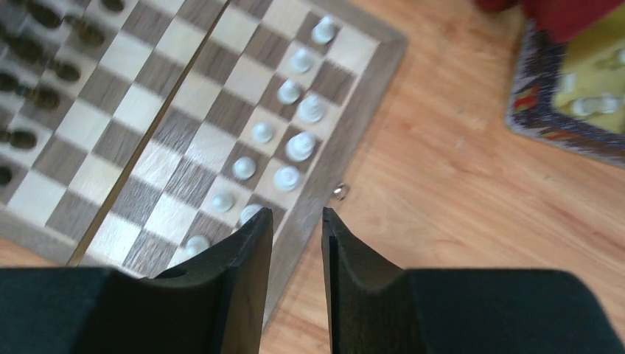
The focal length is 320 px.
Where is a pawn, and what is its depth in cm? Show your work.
Pixel: (324, 31)
Edges: (315, 42), (332, 21)
Apparent span = sqrt((332 - 315)^2 + (42 - 21)^2) = 27 px
Physical span ≈ 2.2 cm
Depth = focal length * physical span / apparent span = 320 * 2.2 / 27 = 26.1 cm
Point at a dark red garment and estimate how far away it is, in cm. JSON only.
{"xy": [563, 16], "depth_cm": 22.4}
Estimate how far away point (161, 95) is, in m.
0.24
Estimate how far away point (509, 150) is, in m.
0.29
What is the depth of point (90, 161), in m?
0.23
